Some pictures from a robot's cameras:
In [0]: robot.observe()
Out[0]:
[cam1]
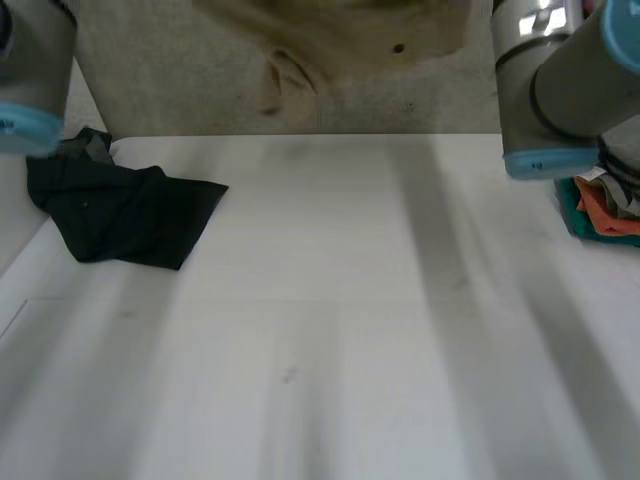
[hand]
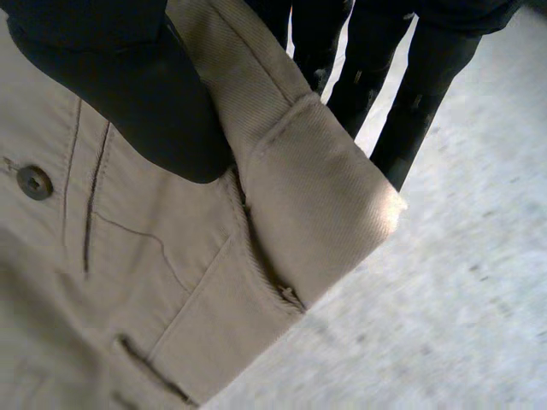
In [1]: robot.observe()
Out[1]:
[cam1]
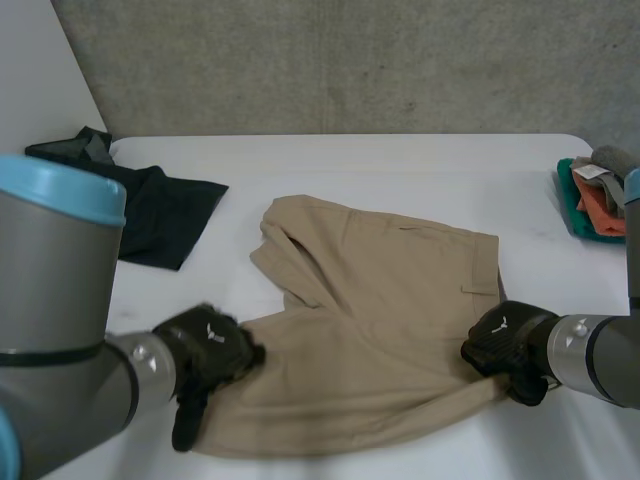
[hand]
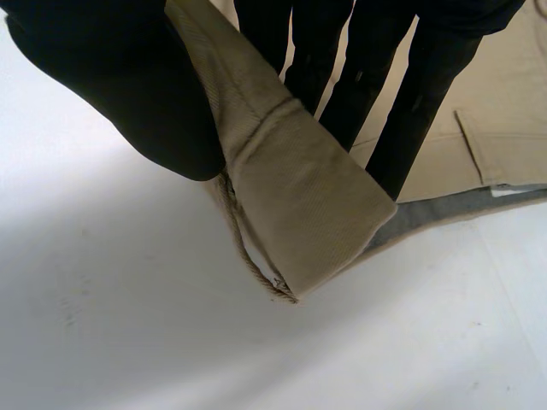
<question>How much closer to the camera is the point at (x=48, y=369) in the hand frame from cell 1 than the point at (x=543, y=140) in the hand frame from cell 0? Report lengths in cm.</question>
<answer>46.8</answer>
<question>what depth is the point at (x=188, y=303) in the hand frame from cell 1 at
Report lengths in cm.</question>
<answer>16.4</answer>
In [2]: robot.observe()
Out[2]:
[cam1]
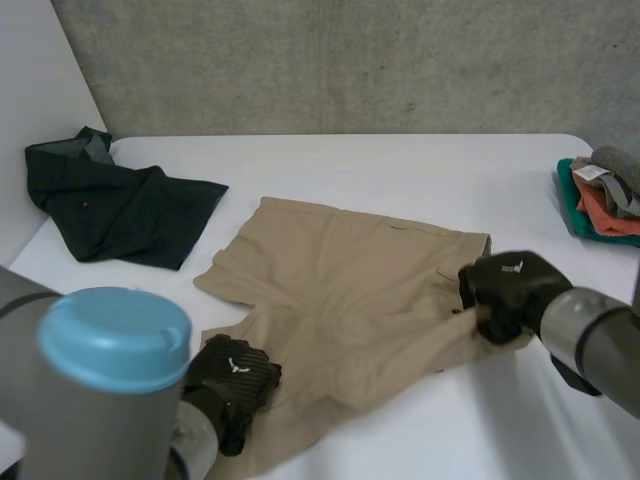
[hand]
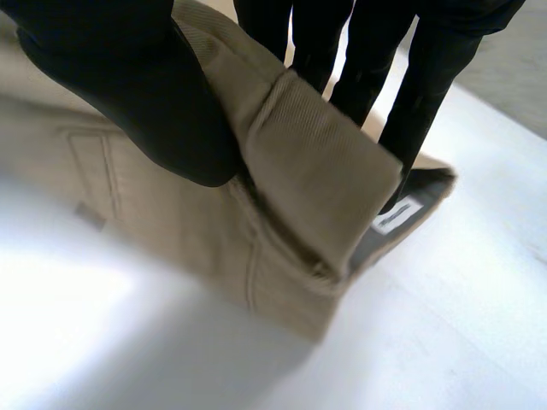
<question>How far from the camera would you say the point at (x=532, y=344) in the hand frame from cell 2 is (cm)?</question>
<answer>24.2</answer>
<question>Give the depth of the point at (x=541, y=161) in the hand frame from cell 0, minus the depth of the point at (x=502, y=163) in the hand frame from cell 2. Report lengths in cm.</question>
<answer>16.4</answer>
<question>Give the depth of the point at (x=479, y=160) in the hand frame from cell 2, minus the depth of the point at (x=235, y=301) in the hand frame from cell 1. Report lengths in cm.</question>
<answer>26.2</answer>
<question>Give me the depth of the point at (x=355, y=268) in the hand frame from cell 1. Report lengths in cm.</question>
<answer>18.4</answer>
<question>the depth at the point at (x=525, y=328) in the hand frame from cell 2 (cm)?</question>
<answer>25.0</answer>
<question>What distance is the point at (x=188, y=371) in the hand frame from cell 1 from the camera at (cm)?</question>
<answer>16.1</answer>
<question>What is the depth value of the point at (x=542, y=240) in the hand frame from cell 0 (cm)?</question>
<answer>58.6</answer>
